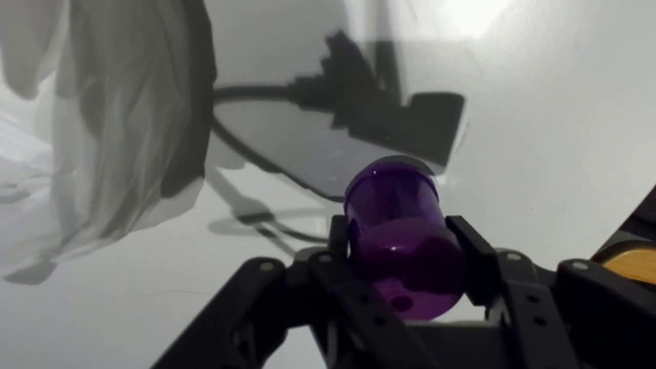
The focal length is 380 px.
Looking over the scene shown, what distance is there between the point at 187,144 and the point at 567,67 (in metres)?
0.192

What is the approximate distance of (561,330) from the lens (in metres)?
0.085

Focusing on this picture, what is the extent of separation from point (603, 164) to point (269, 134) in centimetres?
17.7

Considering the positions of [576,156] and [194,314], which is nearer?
[576,156]

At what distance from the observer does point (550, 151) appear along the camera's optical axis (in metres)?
0.196

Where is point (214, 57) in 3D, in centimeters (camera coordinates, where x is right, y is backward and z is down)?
(-5.4, -17.7, -6.1)

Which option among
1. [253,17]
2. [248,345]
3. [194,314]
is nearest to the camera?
[248,345]

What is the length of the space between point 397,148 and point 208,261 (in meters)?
0.151

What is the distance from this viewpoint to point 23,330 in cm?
31.4

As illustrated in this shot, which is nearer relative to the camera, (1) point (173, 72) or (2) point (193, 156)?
(1) point (173, 72)

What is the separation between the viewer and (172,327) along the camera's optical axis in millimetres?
303

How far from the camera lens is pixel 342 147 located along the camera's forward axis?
20.2cm

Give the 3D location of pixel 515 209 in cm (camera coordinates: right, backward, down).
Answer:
(10.9, -21.9, 1.3)

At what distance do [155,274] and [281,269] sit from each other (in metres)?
0.190

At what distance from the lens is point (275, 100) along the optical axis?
0.618 feet

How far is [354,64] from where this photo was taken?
176 millimetres

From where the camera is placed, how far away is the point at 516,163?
0.202 metres
